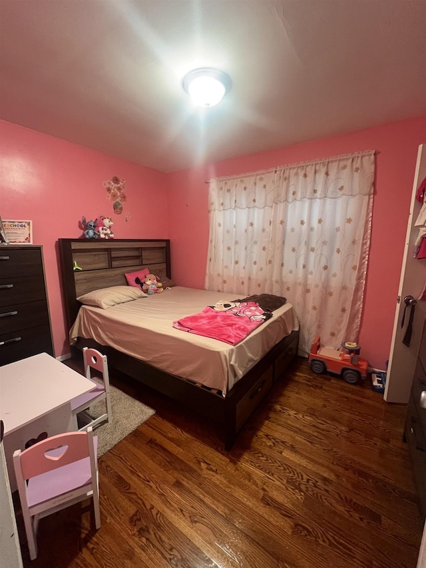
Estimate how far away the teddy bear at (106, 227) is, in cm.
305.1
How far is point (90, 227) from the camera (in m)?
2.882
